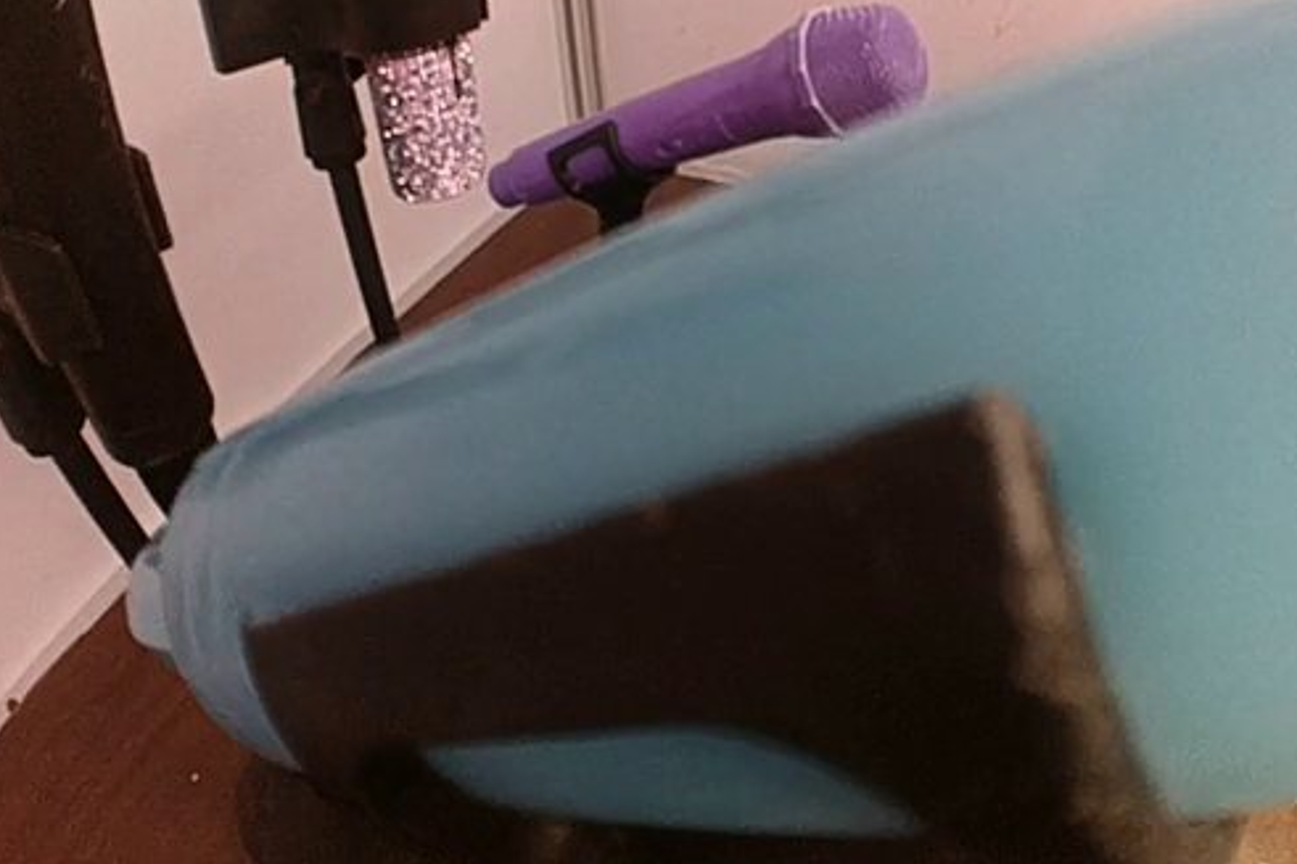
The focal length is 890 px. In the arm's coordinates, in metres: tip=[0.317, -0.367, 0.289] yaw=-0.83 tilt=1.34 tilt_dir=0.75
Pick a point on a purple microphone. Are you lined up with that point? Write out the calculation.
Purple microphone: at (746, 107)
Spot straight below the gripper: below the image
Error right in the image ≈ -0.013 m
Error up in the image ≈ 0.266 m
Image right, in the arm's axes = (cos(yaw), sin(yaw)) = (cos(-0.83), sin(-0.83)) = (0.675, -0.738)
Image up, in the arm's axes = (-sin(yaw), cos(yaw)) = (0.738, 0.675)
Move = error right × image right + error up × image up = -0.013 × (0.675, -0.738) + 0.266 × (0.738, 0.675) = (0.188, 0.189) m
Target = tip + move = (0.317, -0.367) + (0.188, 0.189) = (0.505, -0.178) m
Distance to move = √(0.188² + 0.189²) = 0.267 m
Lined up (within 0.02 m)? 0.267 ≥ 0.02, so no
